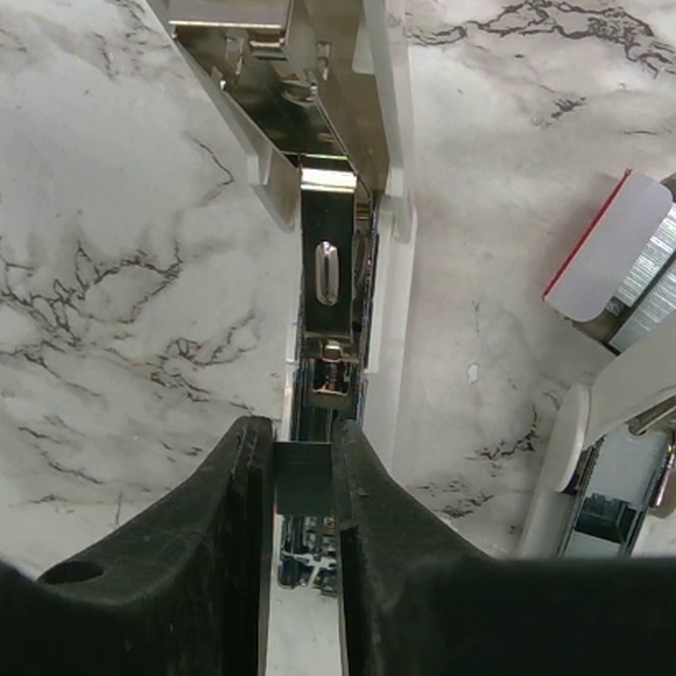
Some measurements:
<question>From where this photo was taken, how far away is the white oblong casing near (588,278)?</question>
<answer>Roughly 15.5 centimetres from the viewpoint.</answer>
<question>Find the true width of the white oblong casing near (588,278).</question>
<answer>It measures about 1.3 centimetres.</answer>
